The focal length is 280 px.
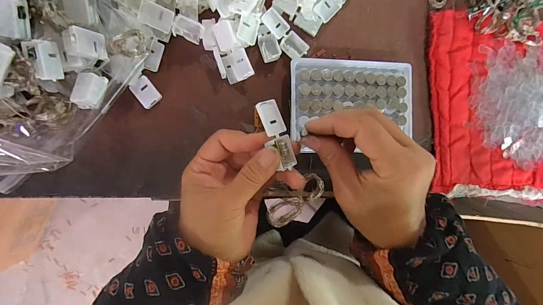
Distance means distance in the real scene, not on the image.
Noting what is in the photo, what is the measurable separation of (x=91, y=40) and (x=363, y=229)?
25.5 cm

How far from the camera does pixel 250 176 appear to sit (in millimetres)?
214

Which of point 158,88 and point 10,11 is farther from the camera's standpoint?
point 158,88

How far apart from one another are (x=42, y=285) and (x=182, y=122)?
1.020 m

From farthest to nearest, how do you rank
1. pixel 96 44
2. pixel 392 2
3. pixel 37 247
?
pixel 37 247 > pixel 392 2 > pixel 96 44

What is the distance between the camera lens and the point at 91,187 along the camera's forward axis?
26.6 cm

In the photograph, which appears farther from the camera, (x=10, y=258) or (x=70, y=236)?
(x=70, y=236)

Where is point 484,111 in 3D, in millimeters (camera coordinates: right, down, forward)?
(245, -47, 327)

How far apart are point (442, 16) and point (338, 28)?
4.79 inches

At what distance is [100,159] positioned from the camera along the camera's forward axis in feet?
0.877

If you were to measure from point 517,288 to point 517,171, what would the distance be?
2.309 ft

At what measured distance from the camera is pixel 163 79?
276 mm

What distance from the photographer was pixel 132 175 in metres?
0.272

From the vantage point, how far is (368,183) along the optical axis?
0.678 ft

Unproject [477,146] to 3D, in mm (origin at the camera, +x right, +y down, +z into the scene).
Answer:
(236, -6, 326)

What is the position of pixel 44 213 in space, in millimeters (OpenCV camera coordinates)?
(-673, 182, 840)

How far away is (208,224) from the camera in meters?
0.210

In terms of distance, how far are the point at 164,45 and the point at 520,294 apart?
106.5 cm

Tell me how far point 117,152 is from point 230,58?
0.141 m

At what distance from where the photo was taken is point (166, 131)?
27.8 centimetres

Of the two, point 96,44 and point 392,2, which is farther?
point 392,2

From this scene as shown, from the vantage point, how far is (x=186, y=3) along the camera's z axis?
256mm

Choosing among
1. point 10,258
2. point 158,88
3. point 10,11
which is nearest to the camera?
point 10,11
